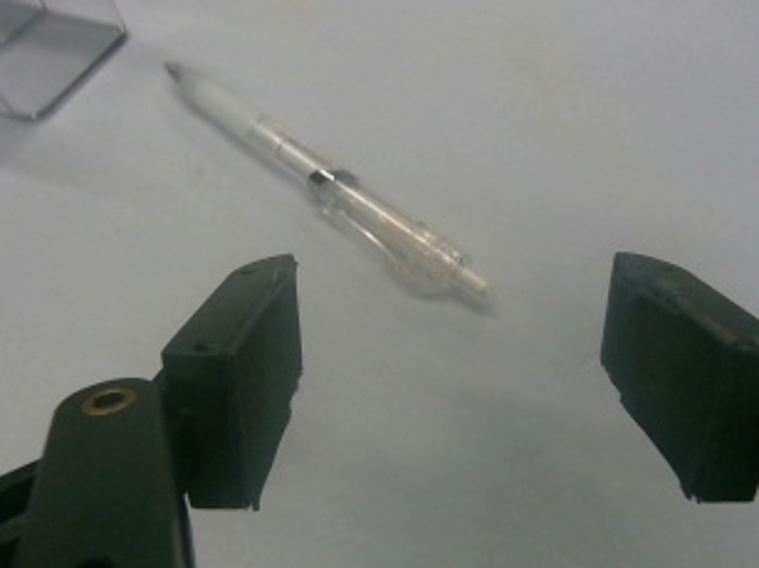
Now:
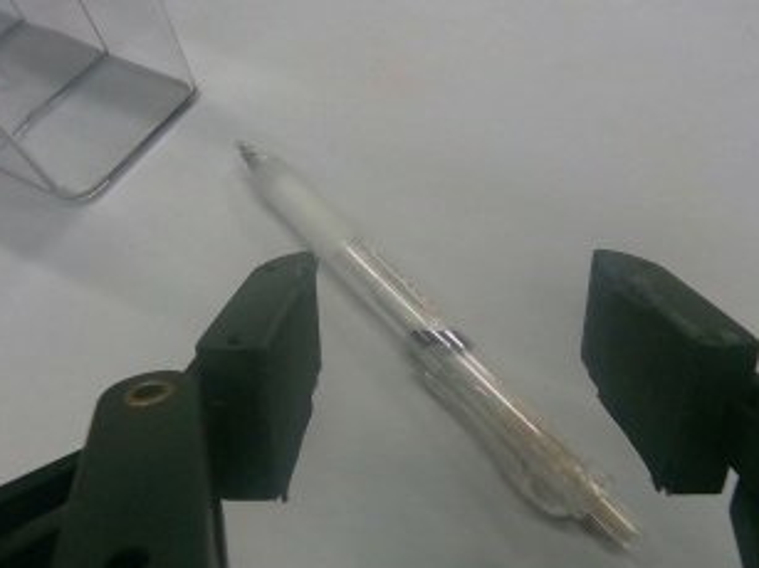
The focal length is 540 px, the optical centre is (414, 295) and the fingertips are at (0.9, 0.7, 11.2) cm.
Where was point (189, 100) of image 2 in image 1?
[121, 40]
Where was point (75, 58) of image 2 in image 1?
[18, 14]
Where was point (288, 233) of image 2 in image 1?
[212, 127]
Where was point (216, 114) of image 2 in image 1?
[144, 48]
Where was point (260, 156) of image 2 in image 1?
[183, 68]
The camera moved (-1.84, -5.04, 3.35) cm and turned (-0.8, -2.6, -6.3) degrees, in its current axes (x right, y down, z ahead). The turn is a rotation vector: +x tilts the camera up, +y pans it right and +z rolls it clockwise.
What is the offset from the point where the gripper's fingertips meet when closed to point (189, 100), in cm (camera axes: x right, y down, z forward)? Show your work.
In image 1: (121, 40)
Lens distortion: small
Corrected for the turn = (121, 40) rotated by (0.8, 2.6, 6.3) degrees = (179, 8)
Shift in y = 8 - 100 = -92 px
Pixels from centre = 8 - 295 = -287 px
Depth = (focal length · move down - pixels from centre · move ahead) / shift = (540 · (-5.04) - (-287) · 3.35) / (-92) = (-2721.6 - (-961.45)) / (-92) = -1760.15 / (-92) = 19.1 cm
Right of the camera = (x - centre x) · depth / focal length = (189 - 414) · 19.1 / 540 = -8.0 cm
Down from the camera = (y - centre y) · depth / focal length = (100 - 295) · 19.1 / 540 = -6.9 cm
Offset = (right, down, depth) - fingertips = (-8.0, -6.9, 19.1) - (0.9, 0.7, 11.2) = (-8.9, -7.6, 7.9) cm
Between the fingers? no
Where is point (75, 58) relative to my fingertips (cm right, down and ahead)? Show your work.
In image 1: (18, 14)
Lens distortion: small
Corrected for the turn = (18, 14) rotated by (0.8, 2.6, 6.3) degrees = (84, -27)
Shift in y = -27 - 58 = -85 px
Pixels from centre = -27 - 295 = -322 px
Depth = (focal length · move down - pixels from centre · move ahead) / shift = (540 · (-5.04) - (-322) · 3.35) / (-85) = (-2721.6 - (-1078.7)) / (-85) = -1642.9 / (-85) = 19.3 cm
Right of the camera ≈ -12.3 cm
Down from the camera ≈ -8.6 cm
Offset = (right, down, depth) - fingertips = (-12.3, -8.6, 19.3) - (0.9, 0.7, 11.2) = (-13.2, -9.3, 8.1) cm
Between the fingers? no
